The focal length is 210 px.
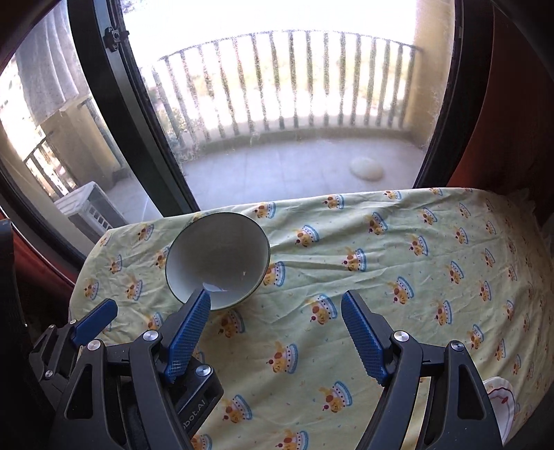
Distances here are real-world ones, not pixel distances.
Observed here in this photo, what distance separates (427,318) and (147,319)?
1.292 ft

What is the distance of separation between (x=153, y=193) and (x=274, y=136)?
329mm

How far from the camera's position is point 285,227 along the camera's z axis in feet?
1.057

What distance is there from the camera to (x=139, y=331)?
0.244 m

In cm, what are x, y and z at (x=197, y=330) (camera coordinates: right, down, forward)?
(-3.9, 4.6, 9.4)

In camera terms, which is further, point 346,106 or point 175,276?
point 346,106

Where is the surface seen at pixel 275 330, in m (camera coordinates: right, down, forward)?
(0.000, 0.112, 0.240)

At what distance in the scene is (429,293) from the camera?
0.237m

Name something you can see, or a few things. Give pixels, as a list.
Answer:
- white plate [500,405]

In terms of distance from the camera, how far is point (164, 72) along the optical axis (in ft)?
0.957

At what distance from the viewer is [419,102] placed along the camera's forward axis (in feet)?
1.191

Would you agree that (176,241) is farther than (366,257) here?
No

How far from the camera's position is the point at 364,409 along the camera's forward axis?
17.1 cm

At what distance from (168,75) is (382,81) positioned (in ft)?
1.511

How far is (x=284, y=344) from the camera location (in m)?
0.228

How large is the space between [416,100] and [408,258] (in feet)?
1.348

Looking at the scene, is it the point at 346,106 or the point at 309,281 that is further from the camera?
the point at 346,106

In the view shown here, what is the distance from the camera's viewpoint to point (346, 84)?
0.357 meters
